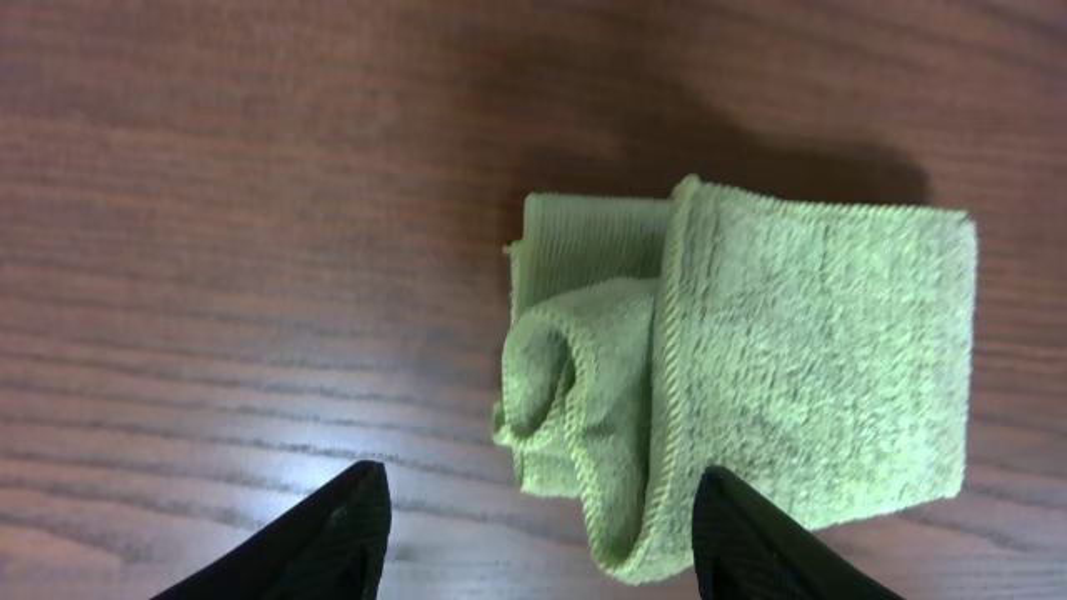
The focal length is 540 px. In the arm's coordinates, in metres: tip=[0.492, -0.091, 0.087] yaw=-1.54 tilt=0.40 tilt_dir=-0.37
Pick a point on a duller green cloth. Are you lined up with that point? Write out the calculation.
Duller green cloth: at (739, 335)
Where the gripper would land: (499, 402)
Gap right in the image ≈ 0.064 m
Gap up in the image ≈ 0.020 m
Image right, in the arm's axes = (cos(yaw), sin(yaw)) = (cos(-1.54), sin(-1.54)) = (0.031, -1.000)
Image up, in the arm's axes = (-sin(yaw), cos(yaw)) = (1.000, 0.031)
Move = gap right * image right + gap up * image up = 0.064 * (0.031, -1.000) + 0.020 * (1.000, 0.031) = (0.022, -0.063) m
Target = tip + move = (0.492, -0.091) + (0.022, -0.063) = (0.514, -0.154) m
Length of the move = sqrt(0.022^2 + (-0.063)^2) = 0.067 m
Lined up (within 0.02 m)? 0.067 >= 0.02, so no
